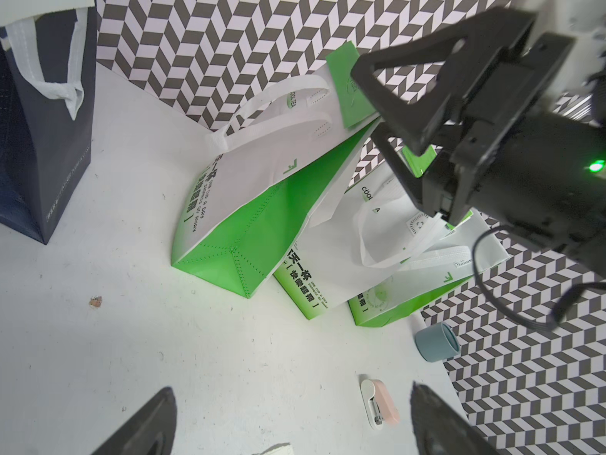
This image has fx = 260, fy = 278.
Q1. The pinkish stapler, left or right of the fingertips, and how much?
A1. 6.1 inches to the right

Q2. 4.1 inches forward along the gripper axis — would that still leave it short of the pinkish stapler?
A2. Yes

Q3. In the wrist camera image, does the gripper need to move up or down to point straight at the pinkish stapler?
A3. Down

